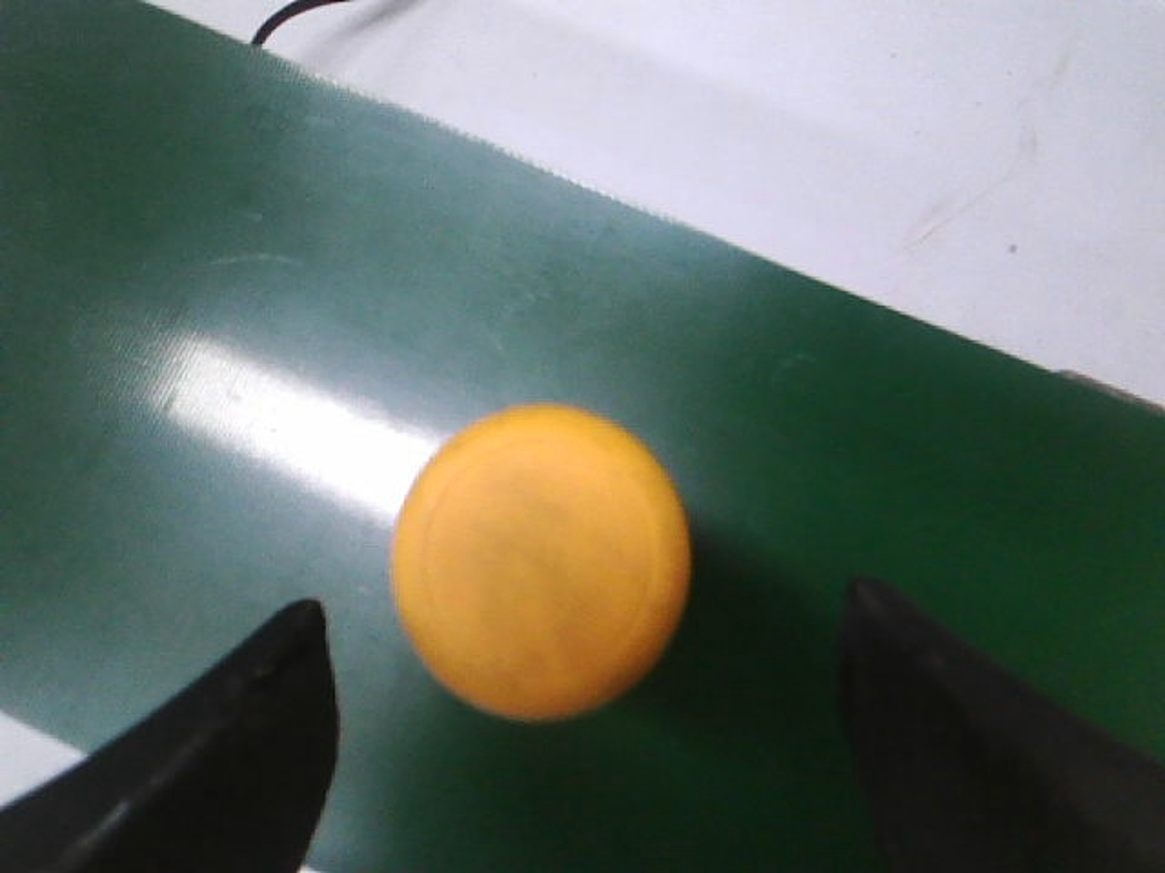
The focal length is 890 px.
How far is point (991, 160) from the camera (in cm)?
27.3
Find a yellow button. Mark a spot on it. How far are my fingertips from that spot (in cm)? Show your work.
Where the fingertips would meet: pixel (600, 660), depth: about 11.7 cm
Yellow button: pixel (543, 553), depth: about 11.4 cm
Forward = object depth - fingertip depth = 11.4 - 11.7 = -0.3 cm
Right of the fingertips: about -0.7 cm
Down from the fingertips: about -1.4 cm
Distance = sqrt(forward^2 + right^2 + down^2) = sqrt((-0.3)^2 + (-0.7)^2 + (-1.4)^2) = 1.6 cm
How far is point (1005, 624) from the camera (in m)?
0.180
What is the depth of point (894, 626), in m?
0.099
